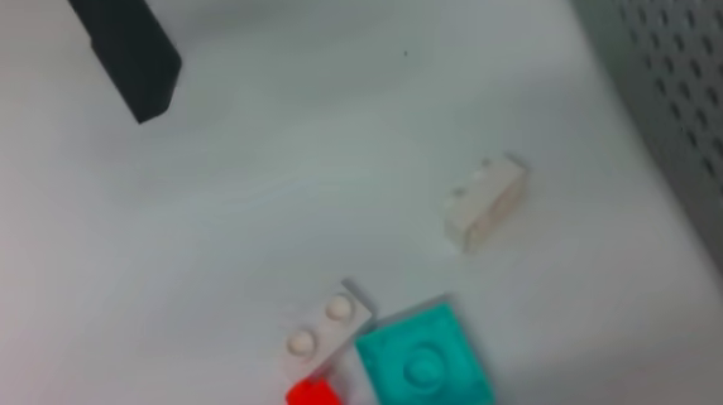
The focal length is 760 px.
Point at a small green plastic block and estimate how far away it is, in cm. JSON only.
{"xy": [424, 369], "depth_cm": 22.9}
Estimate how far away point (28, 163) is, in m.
0.298
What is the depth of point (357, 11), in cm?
32.0
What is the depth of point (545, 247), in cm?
25.5
